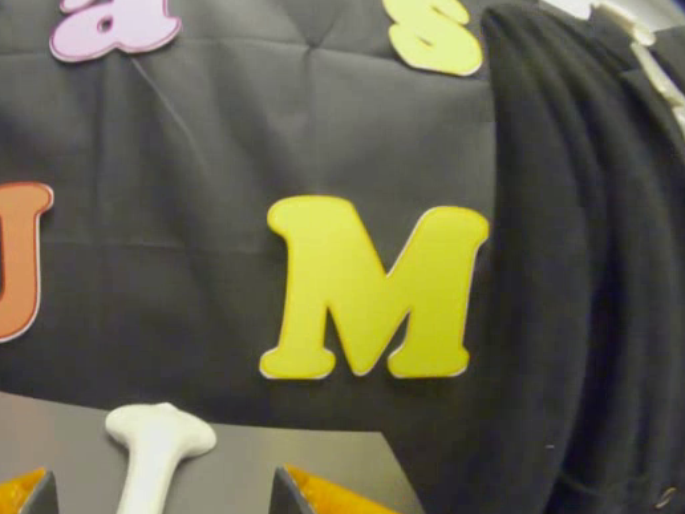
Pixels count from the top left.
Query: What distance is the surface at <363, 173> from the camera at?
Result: Around 633 millimeters
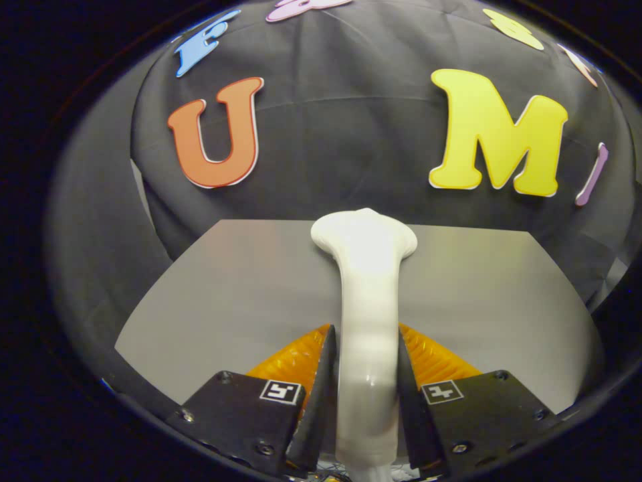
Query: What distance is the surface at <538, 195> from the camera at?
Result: Around 308 millimeters
